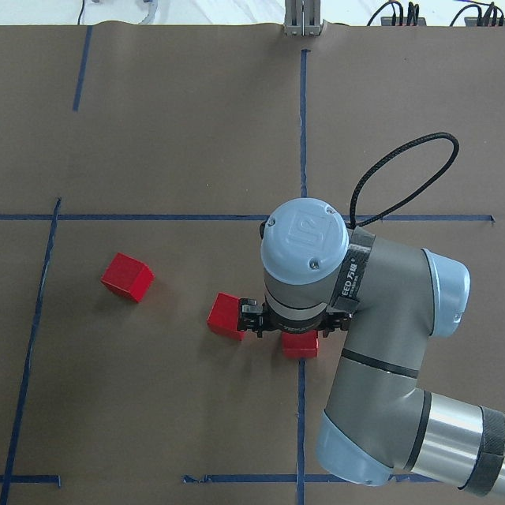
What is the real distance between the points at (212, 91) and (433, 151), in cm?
40.4
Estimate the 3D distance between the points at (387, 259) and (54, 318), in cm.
57.0
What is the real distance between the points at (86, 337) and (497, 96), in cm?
80.1
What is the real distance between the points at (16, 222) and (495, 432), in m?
0.79
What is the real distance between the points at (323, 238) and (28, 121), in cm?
74.1
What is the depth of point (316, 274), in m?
0.48
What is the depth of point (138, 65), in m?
1.01
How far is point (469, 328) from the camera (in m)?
0.83
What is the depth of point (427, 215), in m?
0.90
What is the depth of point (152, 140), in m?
0.94
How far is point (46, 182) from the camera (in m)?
0.92
